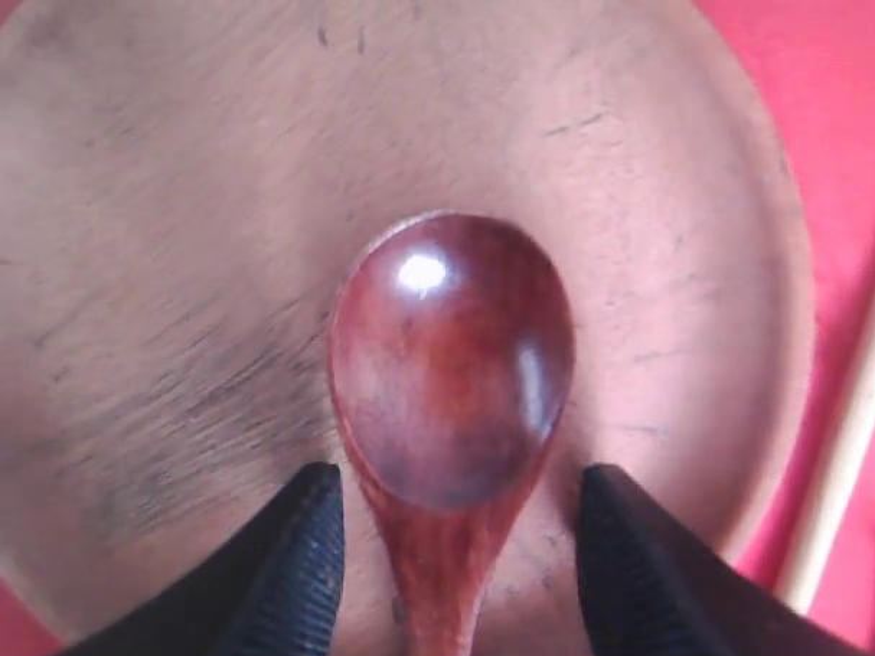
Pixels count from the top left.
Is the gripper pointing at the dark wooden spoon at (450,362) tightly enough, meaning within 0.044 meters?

yes

